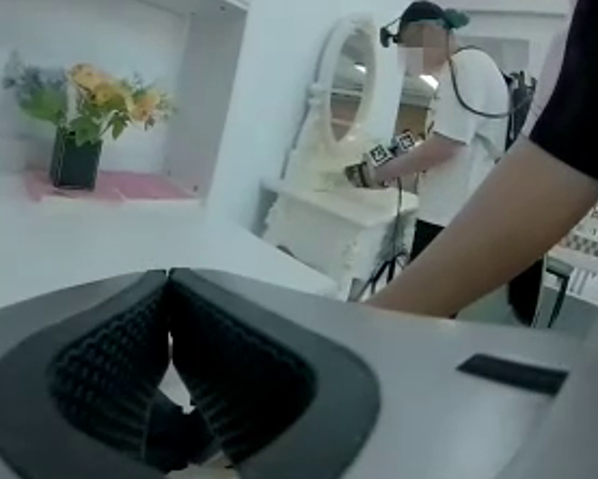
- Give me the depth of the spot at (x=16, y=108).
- The spot at (x=16, y=108) has a depth from the camera of 0.499 metres.
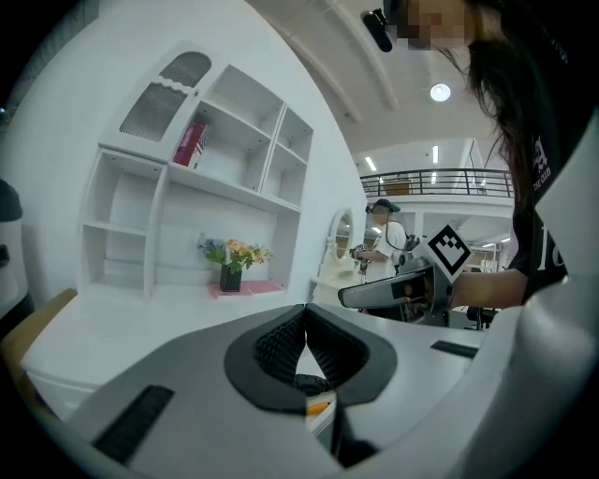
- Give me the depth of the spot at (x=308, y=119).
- The spot at (x=308, y=119) has a depth from the camera of 1.176 metres.
